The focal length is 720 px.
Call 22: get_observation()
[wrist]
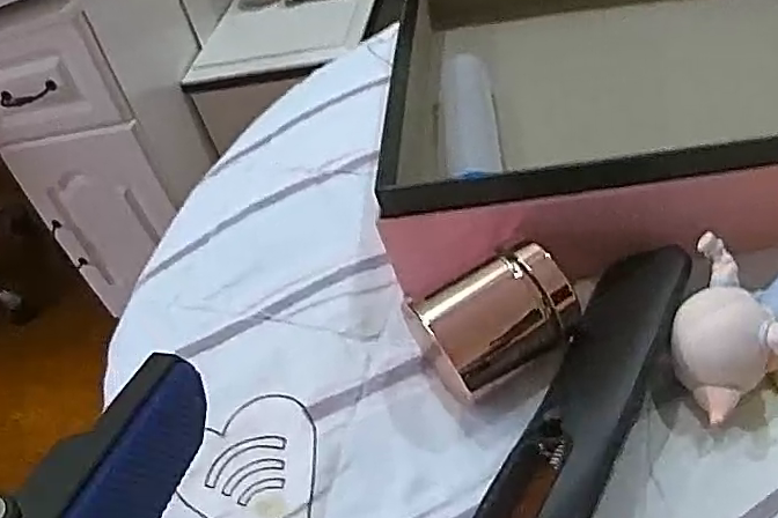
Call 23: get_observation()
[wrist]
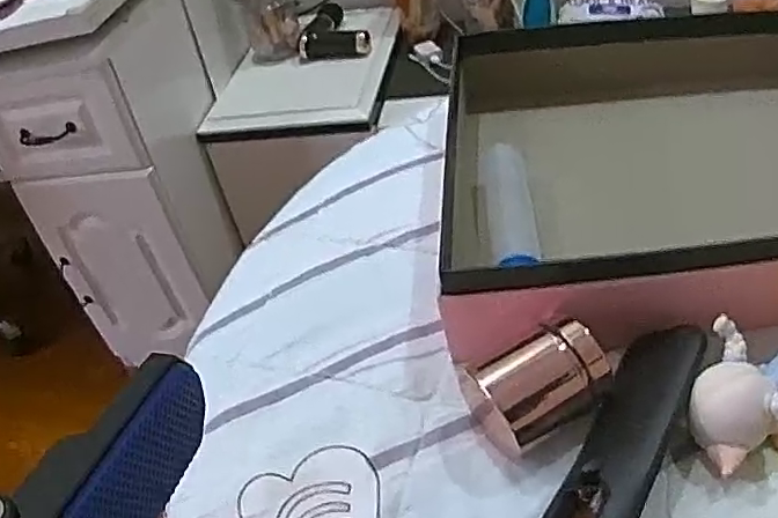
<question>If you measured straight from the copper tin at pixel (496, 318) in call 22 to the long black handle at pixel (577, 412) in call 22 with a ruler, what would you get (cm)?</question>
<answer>4.3 cm</answer>
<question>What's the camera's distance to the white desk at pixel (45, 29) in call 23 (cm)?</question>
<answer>80.1 cm</answer>
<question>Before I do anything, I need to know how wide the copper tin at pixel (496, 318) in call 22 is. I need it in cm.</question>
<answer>3.7 cm</answer>
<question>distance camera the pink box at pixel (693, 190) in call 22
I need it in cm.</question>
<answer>26.5 cm</answer>
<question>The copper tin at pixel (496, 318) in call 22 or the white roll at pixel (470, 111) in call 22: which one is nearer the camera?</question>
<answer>the copper tin</answer>
